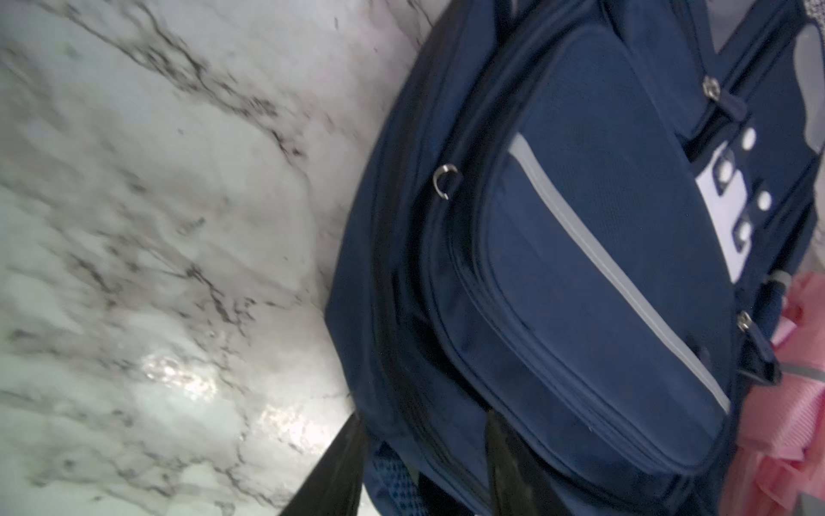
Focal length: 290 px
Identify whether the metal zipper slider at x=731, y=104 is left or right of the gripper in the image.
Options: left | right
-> right
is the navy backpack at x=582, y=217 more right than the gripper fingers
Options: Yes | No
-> Yes
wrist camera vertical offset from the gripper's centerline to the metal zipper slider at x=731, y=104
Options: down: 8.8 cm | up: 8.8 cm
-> up: 8.8 cm
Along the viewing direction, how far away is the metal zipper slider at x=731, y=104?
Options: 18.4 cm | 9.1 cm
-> 18.4 cm
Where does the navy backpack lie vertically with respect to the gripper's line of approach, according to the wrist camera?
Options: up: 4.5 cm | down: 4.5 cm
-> up: 4.5 cm
